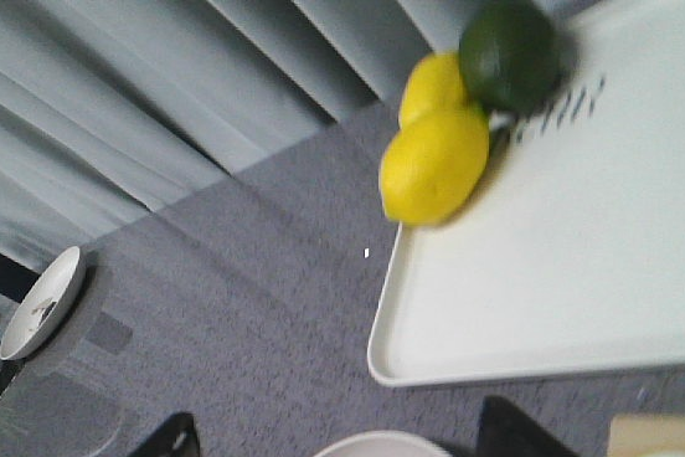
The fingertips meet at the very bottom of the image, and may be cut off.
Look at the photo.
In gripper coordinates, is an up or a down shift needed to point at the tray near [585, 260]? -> It's down.
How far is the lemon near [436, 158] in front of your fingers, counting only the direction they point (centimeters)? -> Approximately 30.6 centimeters.
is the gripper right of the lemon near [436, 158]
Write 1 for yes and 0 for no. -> 0
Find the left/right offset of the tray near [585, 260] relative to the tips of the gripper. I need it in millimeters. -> Estimate: 133 millimeters to the right.
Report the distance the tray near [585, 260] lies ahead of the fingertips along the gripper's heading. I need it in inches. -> Around 8.6 inches forward.
